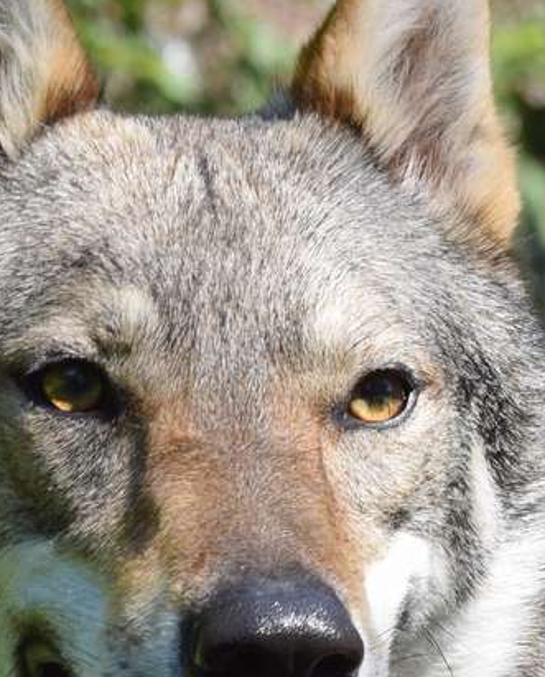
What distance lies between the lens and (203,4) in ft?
29.8

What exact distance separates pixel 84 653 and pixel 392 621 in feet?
1.44

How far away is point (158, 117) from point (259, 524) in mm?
1066

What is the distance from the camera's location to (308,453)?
263 centimetres

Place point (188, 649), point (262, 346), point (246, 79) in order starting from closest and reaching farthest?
1. point (188, 649)
2. point (262, 346)
3. point (246, 79)

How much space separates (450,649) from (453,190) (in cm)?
84

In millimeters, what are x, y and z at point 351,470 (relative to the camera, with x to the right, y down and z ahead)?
(113, 188, 2670)

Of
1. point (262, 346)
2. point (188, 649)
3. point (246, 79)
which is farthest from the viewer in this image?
point (246, 79)

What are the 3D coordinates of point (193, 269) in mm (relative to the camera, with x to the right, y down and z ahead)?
(-118, -102, 2799)

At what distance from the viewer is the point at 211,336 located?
2.73 m

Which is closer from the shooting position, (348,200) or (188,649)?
(188,649)

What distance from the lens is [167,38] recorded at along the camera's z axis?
9511 millimetres

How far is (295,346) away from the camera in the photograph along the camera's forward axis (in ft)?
8.98

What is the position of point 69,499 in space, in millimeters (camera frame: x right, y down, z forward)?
(-289, 229, 2652)

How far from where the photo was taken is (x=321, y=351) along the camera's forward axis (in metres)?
2.74

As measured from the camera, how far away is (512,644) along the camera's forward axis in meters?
2.74

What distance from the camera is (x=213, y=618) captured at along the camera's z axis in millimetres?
2293

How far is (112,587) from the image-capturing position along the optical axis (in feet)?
8.16

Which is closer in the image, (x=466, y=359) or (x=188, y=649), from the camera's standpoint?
(x=188, y=649)

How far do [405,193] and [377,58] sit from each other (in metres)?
0.23

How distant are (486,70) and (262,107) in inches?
17.2

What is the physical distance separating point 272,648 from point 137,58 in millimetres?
5529
